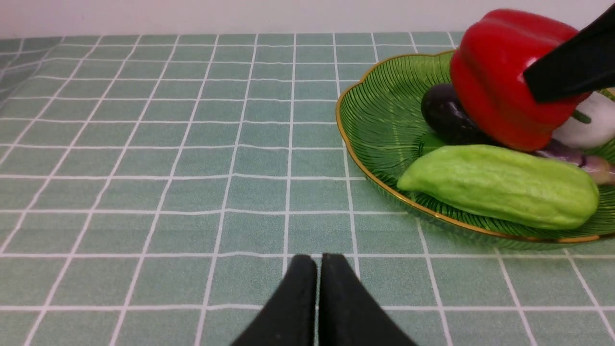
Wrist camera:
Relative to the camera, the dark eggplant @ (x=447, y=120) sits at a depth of 39.4 centimetres.
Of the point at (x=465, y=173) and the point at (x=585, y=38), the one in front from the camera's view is the point at (x=585, y=38).
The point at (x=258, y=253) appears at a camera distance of 32.1 centimetres.
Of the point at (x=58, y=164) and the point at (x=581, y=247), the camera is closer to the point at (x=581, y=247).
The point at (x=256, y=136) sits 42.3 centimetres from the camera.
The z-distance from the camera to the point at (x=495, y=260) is 31.6 centimetres.
